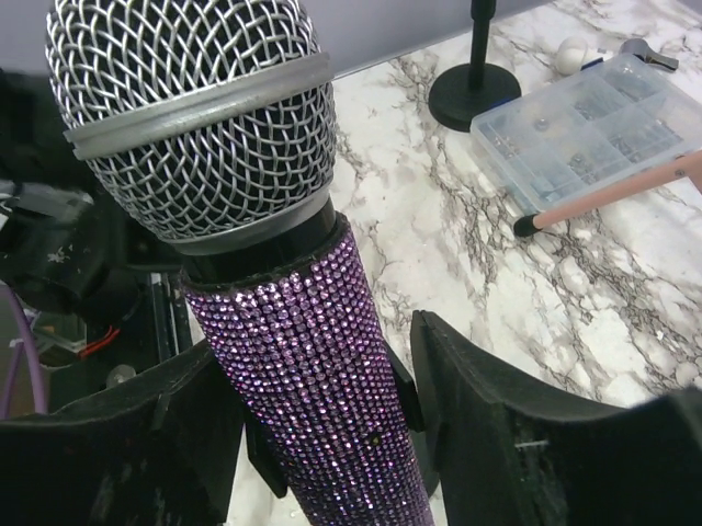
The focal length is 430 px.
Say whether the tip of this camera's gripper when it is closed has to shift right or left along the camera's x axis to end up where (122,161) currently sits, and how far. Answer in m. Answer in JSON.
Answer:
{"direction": "left", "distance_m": 0.032}

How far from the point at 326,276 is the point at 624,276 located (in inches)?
15.62

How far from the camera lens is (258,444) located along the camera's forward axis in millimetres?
110

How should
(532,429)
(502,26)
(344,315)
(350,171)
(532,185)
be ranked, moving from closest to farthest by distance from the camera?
(532,429) < (344,315) < (532,185) < (350,171) < (502,26)

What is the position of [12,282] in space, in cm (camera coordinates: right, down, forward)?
(-27.0, 1.3, 33.5)

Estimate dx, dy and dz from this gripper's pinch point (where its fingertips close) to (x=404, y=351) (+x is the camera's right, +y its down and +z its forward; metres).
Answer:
(0.051, 0.058, 0.242)

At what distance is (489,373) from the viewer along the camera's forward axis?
8.8 cm

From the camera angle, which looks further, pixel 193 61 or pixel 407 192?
pixel 407 192

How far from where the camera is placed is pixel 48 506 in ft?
0.17

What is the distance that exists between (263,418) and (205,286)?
3.5cm

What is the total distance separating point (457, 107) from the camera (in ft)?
1.66

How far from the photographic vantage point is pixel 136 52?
0.212 ft

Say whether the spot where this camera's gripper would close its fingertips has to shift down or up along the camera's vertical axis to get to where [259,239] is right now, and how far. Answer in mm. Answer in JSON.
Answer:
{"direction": "up", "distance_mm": 25}

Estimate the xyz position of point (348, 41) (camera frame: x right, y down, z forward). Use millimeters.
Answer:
(-9, -318, 603)

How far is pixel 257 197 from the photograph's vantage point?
0.250 ft

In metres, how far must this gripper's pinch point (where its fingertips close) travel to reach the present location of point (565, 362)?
0.29

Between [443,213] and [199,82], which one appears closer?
[199,82]

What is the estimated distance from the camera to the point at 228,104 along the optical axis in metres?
0.07

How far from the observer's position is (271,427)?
102mm

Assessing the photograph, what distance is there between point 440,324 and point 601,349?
0.31 meters

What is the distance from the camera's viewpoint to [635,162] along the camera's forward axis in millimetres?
411

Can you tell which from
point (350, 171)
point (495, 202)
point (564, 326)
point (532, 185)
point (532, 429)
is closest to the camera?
point (532, 429)

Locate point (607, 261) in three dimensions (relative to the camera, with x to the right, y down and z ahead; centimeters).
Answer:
(23.9, -0.5, 40.3)

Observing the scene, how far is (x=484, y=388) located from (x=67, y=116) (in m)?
0.09

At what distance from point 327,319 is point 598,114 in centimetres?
46.9

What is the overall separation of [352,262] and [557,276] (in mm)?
363
